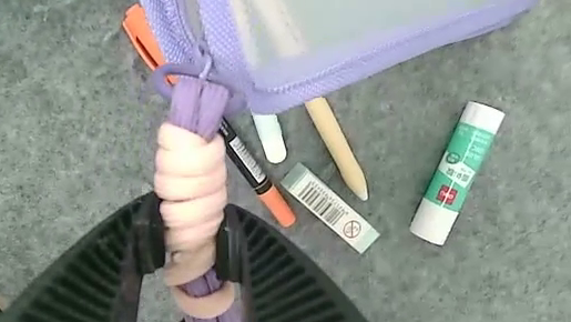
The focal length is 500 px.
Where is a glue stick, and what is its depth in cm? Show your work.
Location: (457, 172)
Endpoints: (424, 240), (487, 106)
Size in the image = √((487 − 424)² + (240 − 106)²) = 148 px
Physical size ≈ 8.2 cm
Distance = focal length × physical size / size in the image = 500 × 8.2 / 148 = 27.7 cm
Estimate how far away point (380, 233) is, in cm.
29.5
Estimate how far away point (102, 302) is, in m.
0.09
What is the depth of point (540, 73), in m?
0.29
